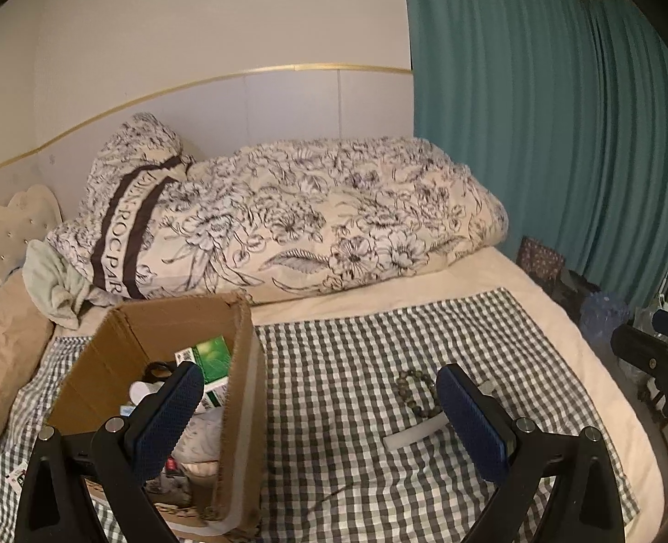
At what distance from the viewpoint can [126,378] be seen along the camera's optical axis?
32.5 cm

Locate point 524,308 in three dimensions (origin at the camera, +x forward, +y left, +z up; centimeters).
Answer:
(50.2, -40.7, -7.3)

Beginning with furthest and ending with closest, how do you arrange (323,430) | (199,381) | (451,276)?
1. (451,276)
2. (323,430)
3. (199,381)

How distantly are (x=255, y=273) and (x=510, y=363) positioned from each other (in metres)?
0.491

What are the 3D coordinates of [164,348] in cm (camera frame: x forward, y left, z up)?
(38.0, 26.8, -11.9)

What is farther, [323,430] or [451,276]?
[451,276]

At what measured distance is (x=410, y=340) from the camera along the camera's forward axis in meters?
0.465

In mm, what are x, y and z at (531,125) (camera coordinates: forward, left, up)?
(1175, -1142, 848)

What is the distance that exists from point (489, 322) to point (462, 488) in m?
0.324

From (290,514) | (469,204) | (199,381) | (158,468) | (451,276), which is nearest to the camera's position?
(158,468)

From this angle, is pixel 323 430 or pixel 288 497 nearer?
pixel 288 497

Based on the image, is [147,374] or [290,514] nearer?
[290,514]

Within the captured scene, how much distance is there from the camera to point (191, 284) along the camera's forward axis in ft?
1.631

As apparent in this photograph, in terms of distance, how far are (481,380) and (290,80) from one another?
121.1 cm

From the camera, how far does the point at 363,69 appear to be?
0.984 metres

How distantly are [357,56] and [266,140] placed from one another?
1.804 feet

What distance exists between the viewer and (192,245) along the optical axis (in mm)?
498

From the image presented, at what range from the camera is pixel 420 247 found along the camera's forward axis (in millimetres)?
611

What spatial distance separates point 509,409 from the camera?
323 mm

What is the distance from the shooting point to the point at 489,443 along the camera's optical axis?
0.065 meters

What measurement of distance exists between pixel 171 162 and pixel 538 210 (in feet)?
6.506

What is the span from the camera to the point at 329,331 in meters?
0.498

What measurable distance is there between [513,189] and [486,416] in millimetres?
1749
